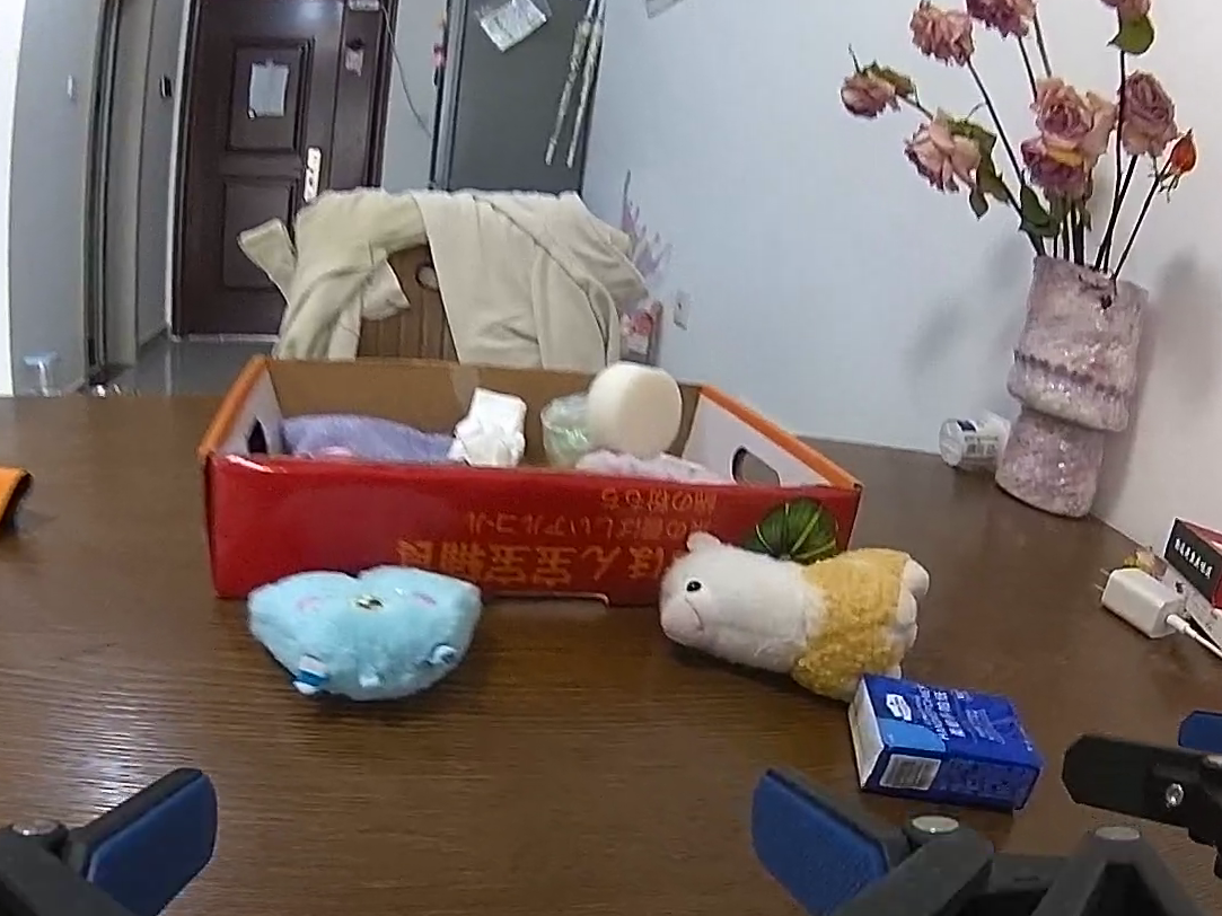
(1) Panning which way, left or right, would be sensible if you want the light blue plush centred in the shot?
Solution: left
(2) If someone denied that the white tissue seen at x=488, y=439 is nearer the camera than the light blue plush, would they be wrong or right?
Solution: right
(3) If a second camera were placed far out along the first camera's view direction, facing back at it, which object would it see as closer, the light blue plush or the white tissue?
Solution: the white tissue
